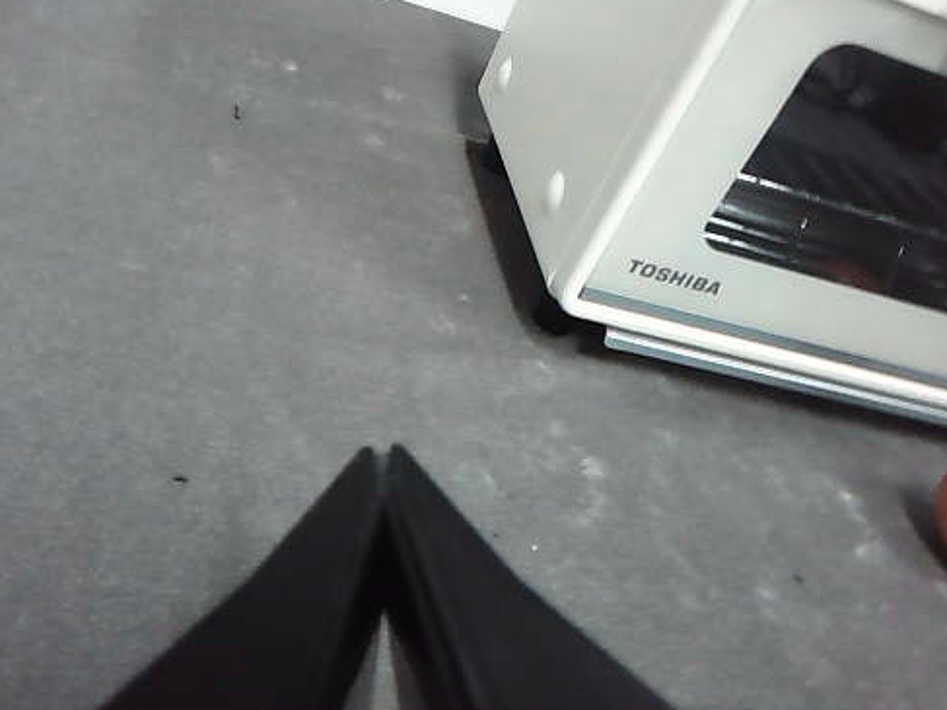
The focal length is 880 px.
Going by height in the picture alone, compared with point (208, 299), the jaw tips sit lower.
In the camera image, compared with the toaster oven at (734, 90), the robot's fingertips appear lower.
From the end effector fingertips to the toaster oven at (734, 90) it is 23.6 centimeters.
